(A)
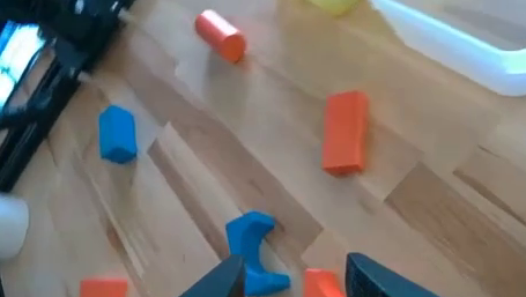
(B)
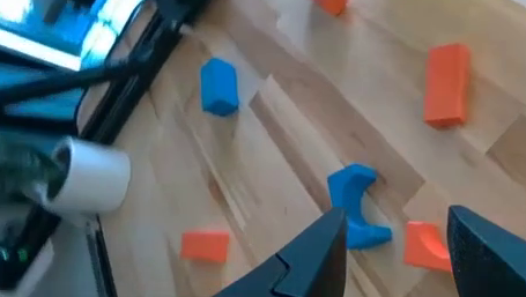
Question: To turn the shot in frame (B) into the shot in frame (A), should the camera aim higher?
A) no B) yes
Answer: B

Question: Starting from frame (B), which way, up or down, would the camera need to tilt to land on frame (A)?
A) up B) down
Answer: A

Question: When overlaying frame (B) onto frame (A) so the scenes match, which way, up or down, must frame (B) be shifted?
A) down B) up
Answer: A

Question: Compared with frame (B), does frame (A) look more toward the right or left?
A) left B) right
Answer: B

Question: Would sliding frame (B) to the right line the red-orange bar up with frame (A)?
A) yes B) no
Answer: B

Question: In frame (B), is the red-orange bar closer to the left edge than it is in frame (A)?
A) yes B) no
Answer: B

